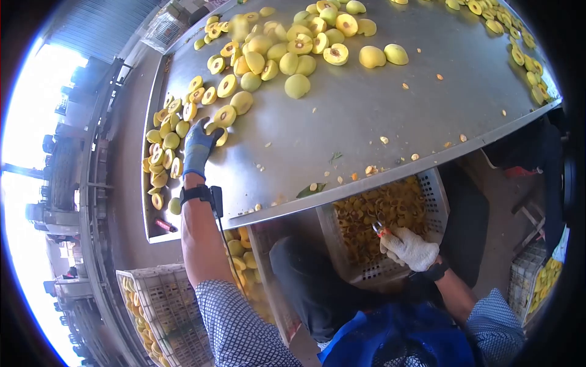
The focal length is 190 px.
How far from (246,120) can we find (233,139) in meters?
0.062

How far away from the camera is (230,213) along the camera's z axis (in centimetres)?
44.7

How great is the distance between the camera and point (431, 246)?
0.286m

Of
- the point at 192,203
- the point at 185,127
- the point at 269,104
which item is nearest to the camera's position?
the point at 192,203

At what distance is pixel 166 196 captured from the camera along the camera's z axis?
0.594m

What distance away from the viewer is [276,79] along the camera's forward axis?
1.483 feet

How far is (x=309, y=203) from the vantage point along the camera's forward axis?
1.073 feet

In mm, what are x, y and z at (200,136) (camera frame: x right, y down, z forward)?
(-197, -101, 379)

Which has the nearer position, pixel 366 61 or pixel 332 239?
pixel 366 61

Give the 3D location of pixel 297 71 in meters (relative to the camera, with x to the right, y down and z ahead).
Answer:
(0.021, -0.274, 0.405)

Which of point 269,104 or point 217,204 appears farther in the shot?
point 269,104

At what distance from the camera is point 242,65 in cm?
44.4

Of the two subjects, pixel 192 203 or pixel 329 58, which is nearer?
pixel 192 203

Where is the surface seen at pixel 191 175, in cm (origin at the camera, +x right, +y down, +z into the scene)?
(-18.8, -1.2, 32.6)

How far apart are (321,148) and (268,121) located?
15.4 cm

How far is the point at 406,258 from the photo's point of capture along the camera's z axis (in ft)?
1.027

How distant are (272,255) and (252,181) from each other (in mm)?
178

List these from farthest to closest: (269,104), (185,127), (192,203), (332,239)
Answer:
1. (185,127)
2. (332,239)
3. (269,104)
4. (192,203)

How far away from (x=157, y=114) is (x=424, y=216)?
1117 millimetres

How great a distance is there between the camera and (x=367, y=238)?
0.608m

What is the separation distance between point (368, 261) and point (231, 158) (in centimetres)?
58.1

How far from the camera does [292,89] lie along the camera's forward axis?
0.407 metres

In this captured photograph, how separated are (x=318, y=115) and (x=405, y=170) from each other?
0.220 metres
